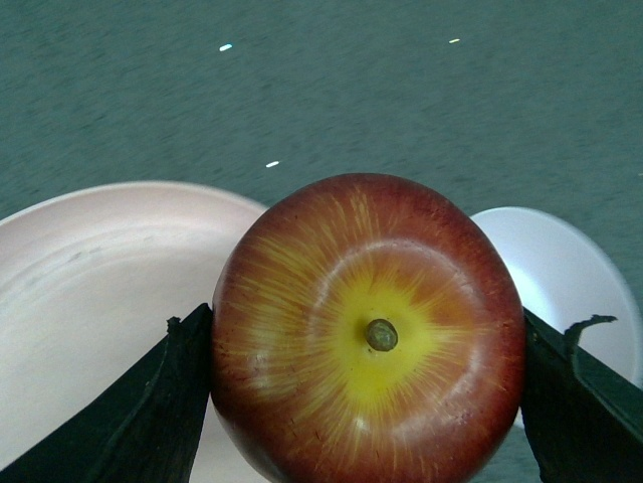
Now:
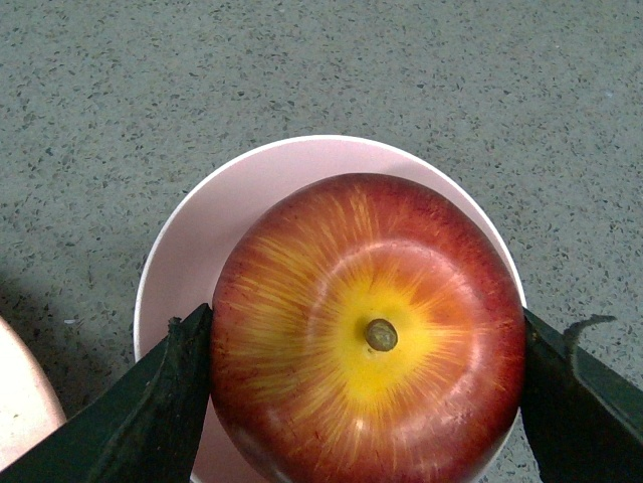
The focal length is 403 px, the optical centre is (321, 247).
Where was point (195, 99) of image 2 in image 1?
[412, 162]
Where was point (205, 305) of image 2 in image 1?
on the gripper
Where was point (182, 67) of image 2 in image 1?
[403, 139]
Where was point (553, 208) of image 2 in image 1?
[638, 279]
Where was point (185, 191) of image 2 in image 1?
hidden
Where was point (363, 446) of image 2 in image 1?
moved
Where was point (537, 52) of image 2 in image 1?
[631, 170]
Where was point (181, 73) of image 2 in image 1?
[403, 143]
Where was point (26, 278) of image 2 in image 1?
hidden
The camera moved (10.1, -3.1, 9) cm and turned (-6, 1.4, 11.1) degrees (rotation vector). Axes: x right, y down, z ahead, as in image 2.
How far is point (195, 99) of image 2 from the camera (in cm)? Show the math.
Same point in image 1: (412, 162)
Lens distortion: small
Without the rotation = (412, 162) rotated by (6, -1.4, -11.1) degrees = (382, 102)
Shift in x = 382 − 195 = 187 px
Pixels from centre = 382 − 321 = 61 px
Depth = (focal length × move right − pixels from centre × move ahead) / shift = (403 × 10.1 − 61 × 9) / 187 = (4070.3 − 549) / 187 = 3521.3 / 187 = 18.8 cm
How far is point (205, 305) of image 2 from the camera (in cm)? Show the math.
Same point in image 1: it moves with the camera, so can't triangulate
Depth by eye ≈ 9.3 cm
